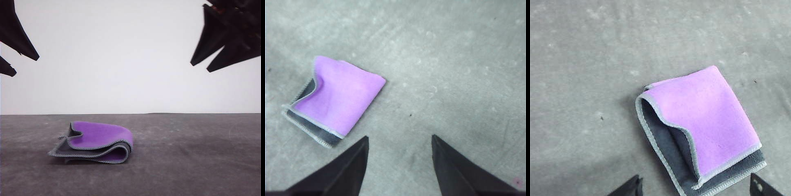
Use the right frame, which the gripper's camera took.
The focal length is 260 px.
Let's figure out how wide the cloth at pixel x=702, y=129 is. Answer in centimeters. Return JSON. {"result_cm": 11.4}
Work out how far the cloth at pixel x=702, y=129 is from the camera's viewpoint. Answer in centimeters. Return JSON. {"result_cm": 28.1}
